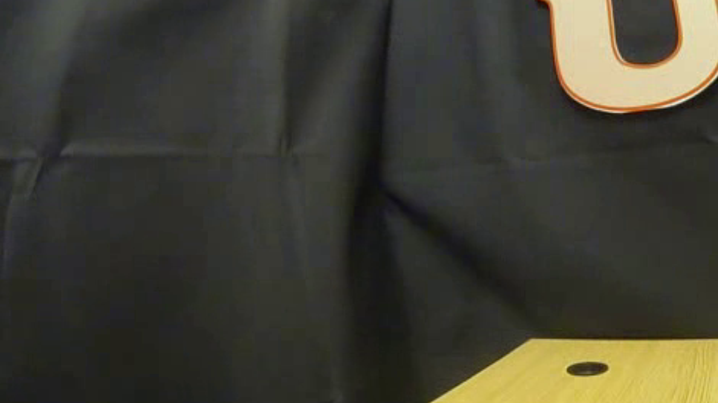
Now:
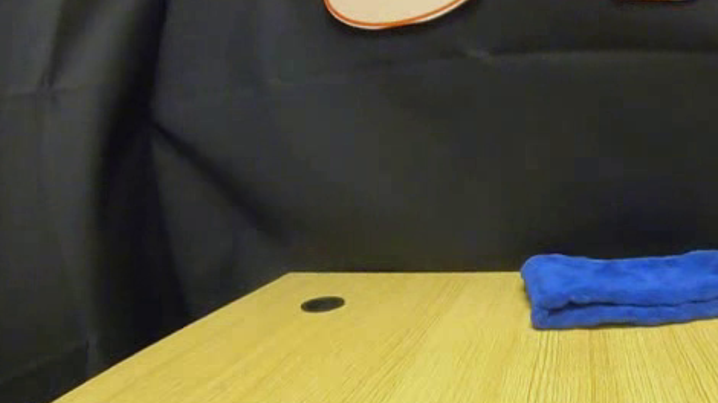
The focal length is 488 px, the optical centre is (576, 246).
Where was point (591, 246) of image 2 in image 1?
out of view
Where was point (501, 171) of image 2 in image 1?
out of view
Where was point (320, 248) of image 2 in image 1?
[564, 317]
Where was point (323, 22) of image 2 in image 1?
[560, 103]
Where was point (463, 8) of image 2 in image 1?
[703, 95]
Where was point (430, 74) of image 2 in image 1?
[681, 156]
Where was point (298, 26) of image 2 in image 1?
[532, 105]
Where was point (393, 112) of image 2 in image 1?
[647, 191]
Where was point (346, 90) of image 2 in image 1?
[597, 169]
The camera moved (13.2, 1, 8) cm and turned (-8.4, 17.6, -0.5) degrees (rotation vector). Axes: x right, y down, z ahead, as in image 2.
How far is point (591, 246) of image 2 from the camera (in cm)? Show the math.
In image 1: out of view, so can't triangulate
Estimated depth ≈ 63.0 cm
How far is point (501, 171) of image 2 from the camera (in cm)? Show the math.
In image 1: out of view, so can't triangulate
Estimated depth ≈ 60.5 cm
